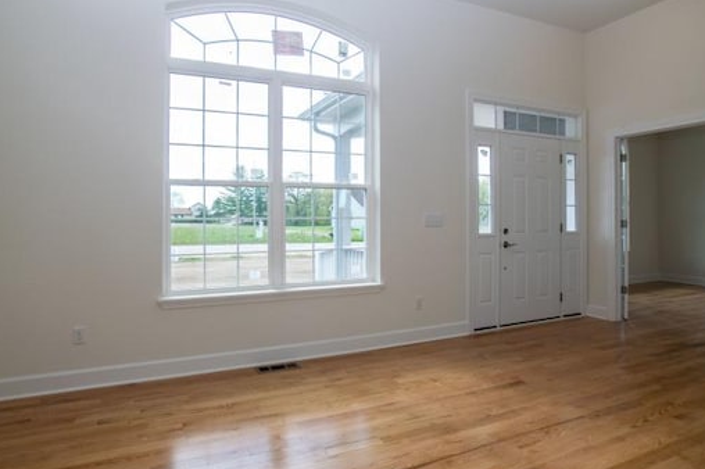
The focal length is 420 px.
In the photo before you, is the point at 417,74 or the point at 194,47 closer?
the point at 194,47

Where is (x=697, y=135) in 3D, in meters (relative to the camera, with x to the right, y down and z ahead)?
(6.25, -1.81, 7.59)

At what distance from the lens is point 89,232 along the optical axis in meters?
3.06

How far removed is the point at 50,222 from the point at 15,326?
0.76 metres

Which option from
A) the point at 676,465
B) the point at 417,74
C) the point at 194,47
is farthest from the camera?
the point at 417,74

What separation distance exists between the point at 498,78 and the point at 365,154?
1.86 meters

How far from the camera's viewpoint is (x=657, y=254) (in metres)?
8.21

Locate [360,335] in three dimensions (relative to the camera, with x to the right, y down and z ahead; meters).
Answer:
(0.07, 0.95, 3.97)

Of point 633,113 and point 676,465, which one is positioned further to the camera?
point 633,113

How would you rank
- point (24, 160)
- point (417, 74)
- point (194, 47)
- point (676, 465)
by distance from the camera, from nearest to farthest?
point (676, 465) → point (24, 160) → point (194, 47) → point (417, 74)

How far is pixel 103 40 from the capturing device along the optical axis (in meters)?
3.05

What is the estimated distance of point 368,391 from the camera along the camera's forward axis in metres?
3.05

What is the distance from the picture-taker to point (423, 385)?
3.18m

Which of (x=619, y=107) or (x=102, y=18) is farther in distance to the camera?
(x=619, y=107)

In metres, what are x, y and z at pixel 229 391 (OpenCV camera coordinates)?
(-0.90, 1.14, 3.04)

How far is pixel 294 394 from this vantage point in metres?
3.00

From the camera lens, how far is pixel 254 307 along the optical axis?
3.57 metres

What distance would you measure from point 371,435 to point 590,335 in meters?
3.14

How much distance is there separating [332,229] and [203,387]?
1733mm

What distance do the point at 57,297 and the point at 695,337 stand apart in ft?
19.3

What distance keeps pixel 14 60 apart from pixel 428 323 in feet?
13.4

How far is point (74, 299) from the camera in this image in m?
3.03

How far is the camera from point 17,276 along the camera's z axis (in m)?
2.89
